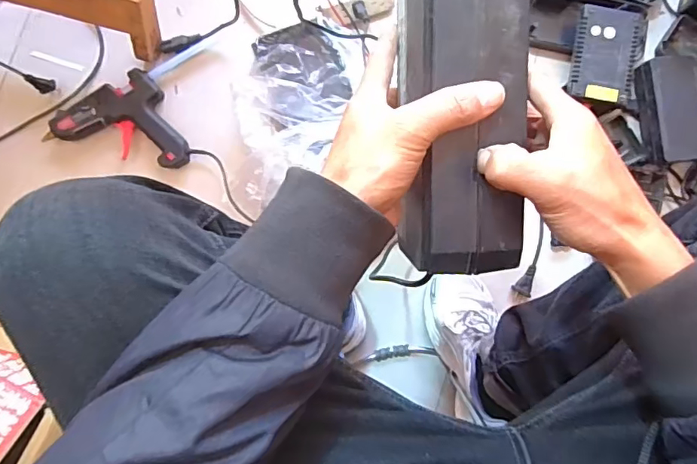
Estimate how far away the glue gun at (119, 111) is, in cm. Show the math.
Opposite edges: (50, 119), (190, 156)
True span ≈ 22.5 cm
Span in pixels = √((190 - 50)² + (156 - 119)²) = 145 px
Focal length ≈ 510 px
Distance from the camera = focal length × true span / span in pixels = 510 × 22.5 / 145 = 79.1 cm
